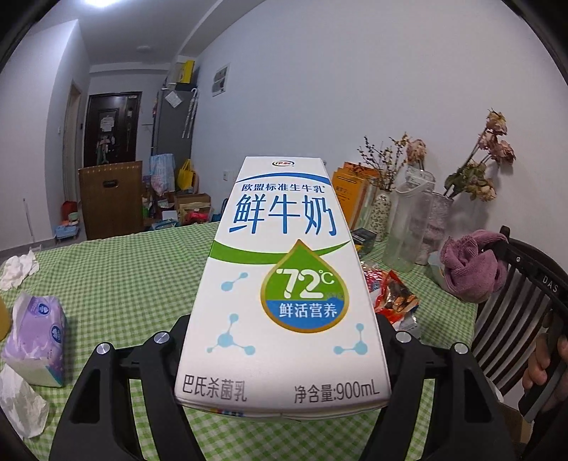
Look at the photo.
the milk carton at (284,284) z distance from camera (cm) ... 8.6
the point at (194,352) distance from viewpoint (cm) ... 6.3
the point at (243,80) depth (cm) ... 147.3
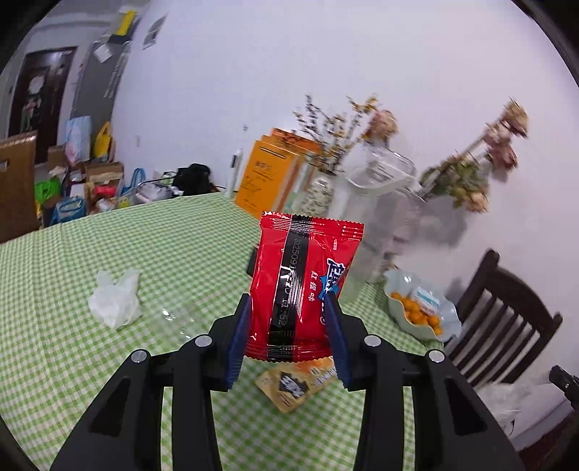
the red snack packet at (307,275) z distance from camera (cm) ... 12.0
the crumpled white plastic scrap at (114,299) distance from viewpoint (cm) ... 22.3
the green checked tablecloth at (163,246) depth (cm) ... 38.4
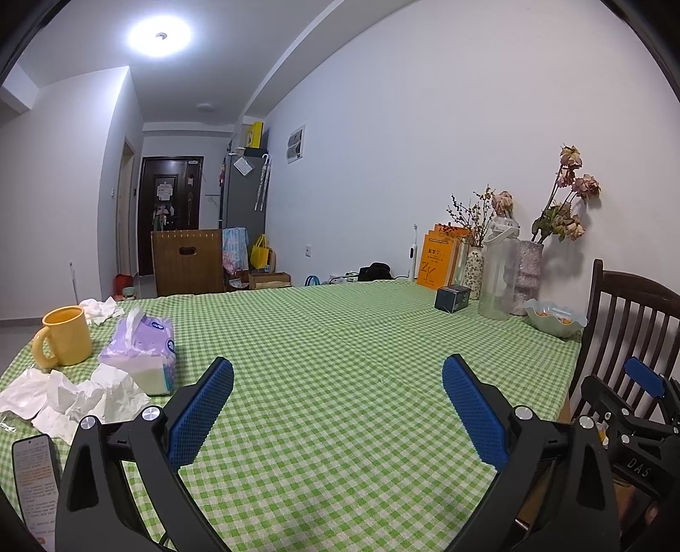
the purple plastic tissue pack at (144,353) z distance from camera (cm) ... 24.2
the green-and-white checked tablecloth at (340,361) distance from viewpoint (cm) ... 40.6
the pale green wavy-rimmed bowl at (552,319) depth (cm) ... 48.1
